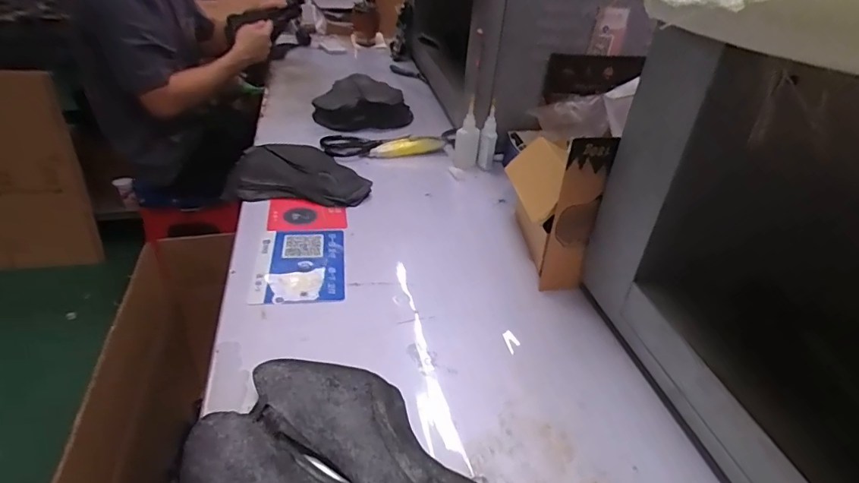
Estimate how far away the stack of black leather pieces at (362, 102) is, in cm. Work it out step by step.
Endpoints: (312, 117), (411, 110)
Real span ~ 23.0 cm
Span in pixels = sqrt((411 - 312)**2 + (117 - 110)**2) = 99 px
Focal length ~ 480 px
Depth = focal length * real span / span in pixels = 480 * 23.0 / 99 = 111.5 cm
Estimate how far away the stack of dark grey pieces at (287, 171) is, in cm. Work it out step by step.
Endpoints: (228, 174), (372, 182)
Real span ~ 26.1 cm
Span in pixels = sqrt((372 - 228)**2 + (182 - 174)**2) = 144 px
Depth = focal length * real span / span in pixels = 480 * 26.1 / 144 = 87.0 cm
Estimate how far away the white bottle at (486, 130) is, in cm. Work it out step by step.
Endpoints: (494, 99), (486, 170)
Real span ~ 13.8 cm
Span in pixels = sqrt((494 - 486)**2 + (170 - 99)**2) = 71 px
Depth = focal length * real span / span in pixels = 480 * 13.8 / 71 = 93.3 cm
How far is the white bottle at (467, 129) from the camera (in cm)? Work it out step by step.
Endpoints: (474, 97), (461, 170)
Real span ~ 14.2 cm
Span in pixels = sqrt((474 - 461)**2 + (170 - 97)**2) = 74 px
Depth = focal length * real span / span in pixels = 480 * 14.2 / 74 = 92.1 cm
